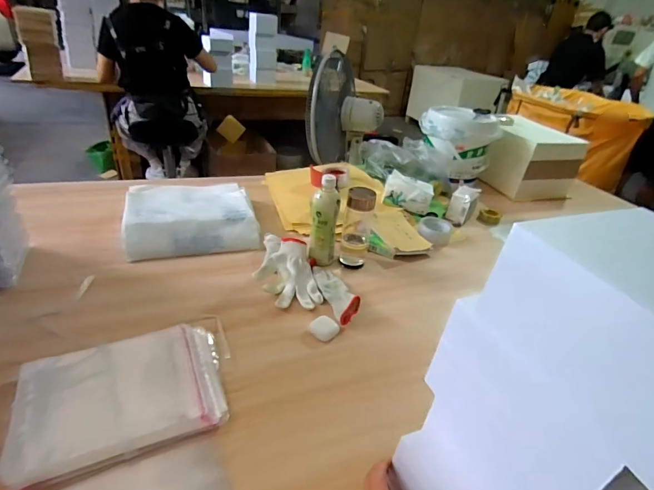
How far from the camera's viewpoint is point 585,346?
0.240 metres

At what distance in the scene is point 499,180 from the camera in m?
1.396

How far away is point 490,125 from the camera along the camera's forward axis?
4.268 feet

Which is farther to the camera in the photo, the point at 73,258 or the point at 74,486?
the point at 73,258

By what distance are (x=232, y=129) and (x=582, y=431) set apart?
275.6 cm

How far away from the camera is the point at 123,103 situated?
1.966 meters

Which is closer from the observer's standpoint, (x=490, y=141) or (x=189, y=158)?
(x=490, y=141)

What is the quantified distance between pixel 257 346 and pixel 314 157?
948 millimetres

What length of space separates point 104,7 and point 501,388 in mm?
2891

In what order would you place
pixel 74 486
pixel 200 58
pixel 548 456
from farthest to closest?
pixel 200 58, pixel 74 486, pixel 548 456

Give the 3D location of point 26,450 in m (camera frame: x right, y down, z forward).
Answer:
(-0.355, 0.243, 0.453)

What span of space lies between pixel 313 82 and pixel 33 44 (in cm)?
157.9

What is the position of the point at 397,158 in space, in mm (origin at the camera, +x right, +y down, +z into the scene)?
(240, -292, 1298)

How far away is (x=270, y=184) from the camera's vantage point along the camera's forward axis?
1.280 meters

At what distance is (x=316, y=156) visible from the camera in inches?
57.78

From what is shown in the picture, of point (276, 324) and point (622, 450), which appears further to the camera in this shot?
point (276, 324)

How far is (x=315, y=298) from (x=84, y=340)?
421mm

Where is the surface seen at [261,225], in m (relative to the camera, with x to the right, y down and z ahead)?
(-0.178, -0.054, 1.047)

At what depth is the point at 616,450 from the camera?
0.224 m

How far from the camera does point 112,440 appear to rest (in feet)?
1.638

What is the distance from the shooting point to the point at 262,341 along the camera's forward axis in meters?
0.687

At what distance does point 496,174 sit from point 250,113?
6.162 ft

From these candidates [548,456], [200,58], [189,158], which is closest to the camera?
[548,456]
